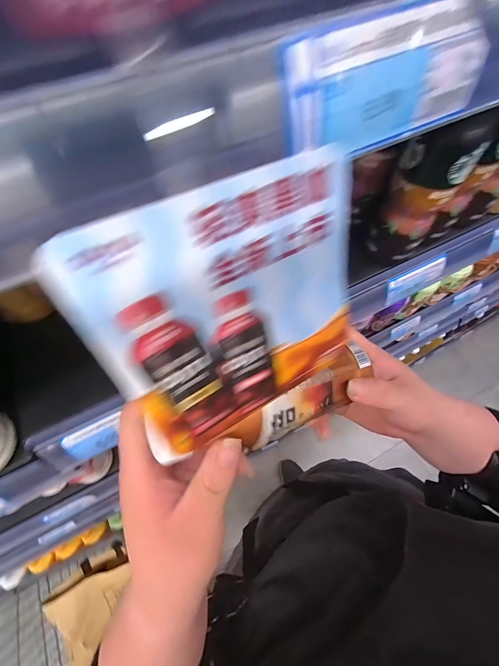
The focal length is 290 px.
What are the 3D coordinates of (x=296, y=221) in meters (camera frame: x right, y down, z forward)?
(0.014, -0.033, 0.084)

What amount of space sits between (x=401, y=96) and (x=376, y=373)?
0.203 metres

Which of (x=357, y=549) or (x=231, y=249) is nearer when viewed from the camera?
(x=231, y=249)

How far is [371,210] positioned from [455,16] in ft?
0.674

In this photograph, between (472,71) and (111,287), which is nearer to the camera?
(111,287)

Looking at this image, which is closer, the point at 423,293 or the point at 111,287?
the point at 111,287

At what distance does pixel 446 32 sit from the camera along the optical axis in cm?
9.9

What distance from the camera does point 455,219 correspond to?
30.3 centimetres

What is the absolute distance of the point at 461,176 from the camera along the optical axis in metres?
0.225

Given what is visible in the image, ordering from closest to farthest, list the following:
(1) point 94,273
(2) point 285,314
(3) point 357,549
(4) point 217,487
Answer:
(1) point 94,273
(2) point 285,314
(4) point 217,487
(3) point 357,549

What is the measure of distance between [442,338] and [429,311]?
1.852 feet

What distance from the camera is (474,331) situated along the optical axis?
169.7 centimetres

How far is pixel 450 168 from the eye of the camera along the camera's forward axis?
217mm

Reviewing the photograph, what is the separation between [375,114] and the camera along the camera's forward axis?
0.105 m

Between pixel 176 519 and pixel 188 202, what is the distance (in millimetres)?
176

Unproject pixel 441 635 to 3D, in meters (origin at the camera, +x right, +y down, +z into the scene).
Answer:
(0.126, 0.199, 0.189)

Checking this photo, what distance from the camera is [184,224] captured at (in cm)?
7.0

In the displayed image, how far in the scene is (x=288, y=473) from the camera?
52.20 inches

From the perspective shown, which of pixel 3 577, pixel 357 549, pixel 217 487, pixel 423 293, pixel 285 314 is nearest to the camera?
pixel 285 314

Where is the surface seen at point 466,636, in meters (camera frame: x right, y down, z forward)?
(0.139, 0.194, 0.184)

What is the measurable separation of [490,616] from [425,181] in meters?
0.311

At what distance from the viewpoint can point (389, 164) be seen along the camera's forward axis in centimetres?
25.5

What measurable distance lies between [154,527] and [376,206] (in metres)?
0.325
